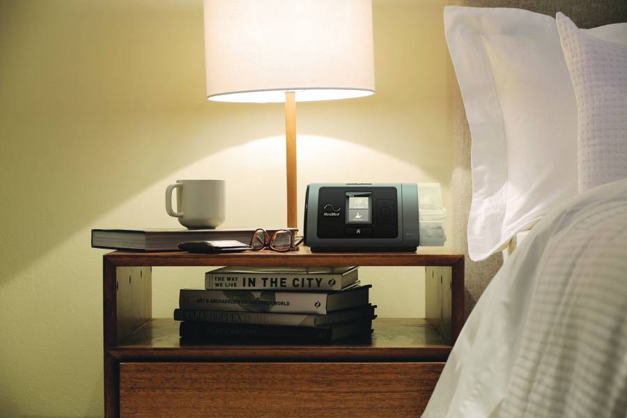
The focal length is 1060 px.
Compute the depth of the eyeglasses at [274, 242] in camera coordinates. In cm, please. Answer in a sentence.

The z-distance from the camera to the eyeglasses at [274, 242] is 178.8 cm.

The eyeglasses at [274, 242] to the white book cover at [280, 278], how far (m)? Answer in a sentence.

The distance separating the eyeglasses at [274, 242] and the white book cover at [280, 278] is roughly 0.068 m.

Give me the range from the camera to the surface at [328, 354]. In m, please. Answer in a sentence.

The estimated depth of the surface at [328, 354] from the camera is 1.696 m.

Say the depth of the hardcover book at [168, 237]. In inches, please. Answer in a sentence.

The estimated depth of the hardcover book at [168, 237] from the camera is 68.7 in.

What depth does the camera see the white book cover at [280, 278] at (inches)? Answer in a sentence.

Seen from the camera, the white book cover at [280, 278] lies at a depth of 69.2 in.

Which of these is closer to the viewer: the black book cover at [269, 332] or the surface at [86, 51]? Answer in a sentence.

Comparing how far the black book cover at [269, 332] and the surface at [86, 51] are from the camera, the nearer is the black book cover at [269, 332].

